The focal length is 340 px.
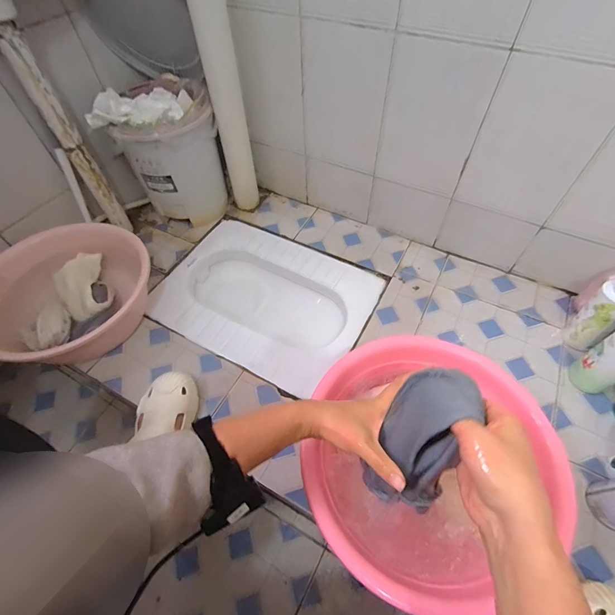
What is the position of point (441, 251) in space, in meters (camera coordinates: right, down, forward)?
(0.363, -0.150, 0.907)

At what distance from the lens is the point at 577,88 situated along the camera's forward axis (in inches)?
21.65

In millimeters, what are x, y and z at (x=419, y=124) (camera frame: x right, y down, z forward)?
(236, -387, 709)

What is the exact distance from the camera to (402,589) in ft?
1.329

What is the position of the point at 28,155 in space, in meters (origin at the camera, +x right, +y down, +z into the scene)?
(-0.613, -0.332, 0.736)

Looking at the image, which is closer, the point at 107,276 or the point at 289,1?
the point at 289,1

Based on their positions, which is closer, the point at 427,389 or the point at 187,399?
the point at 427,389

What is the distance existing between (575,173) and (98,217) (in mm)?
1114

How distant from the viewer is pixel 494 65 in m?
0.577

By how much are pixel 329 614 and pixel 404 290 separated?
0.667m

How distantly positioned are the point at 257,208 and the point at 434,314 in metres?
0.600

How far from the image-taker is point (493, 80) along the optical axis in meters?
0.591

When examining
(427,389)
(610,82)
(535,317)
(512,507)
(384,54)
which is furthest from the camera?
(535,317)

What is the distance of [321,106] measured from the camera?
78.1 centimetres

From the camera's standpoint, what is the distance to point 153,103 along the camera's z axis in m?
0.749

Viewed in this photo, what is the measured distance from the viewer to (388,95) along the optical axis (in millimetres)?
693

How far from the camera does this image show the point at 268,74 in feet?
2.559

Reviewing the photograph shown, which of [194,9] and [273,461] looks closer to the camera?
[273,461]

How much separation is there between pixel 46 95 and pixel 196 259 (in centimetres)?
45.1

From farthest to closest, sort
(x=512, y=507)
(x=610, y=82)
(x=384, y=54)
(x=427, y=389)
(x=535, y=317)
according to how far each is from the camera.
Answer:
(x=535, y=317)
(x=384, y=54)
(x=610, y=82)
(x=427, y=389)
(x=512, y=507)

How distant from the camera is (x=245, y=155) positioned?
37.26 inches

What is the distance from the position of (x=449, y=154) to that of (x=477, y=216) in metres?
0.167

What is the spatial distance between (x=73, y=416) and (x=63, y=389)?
0.073m
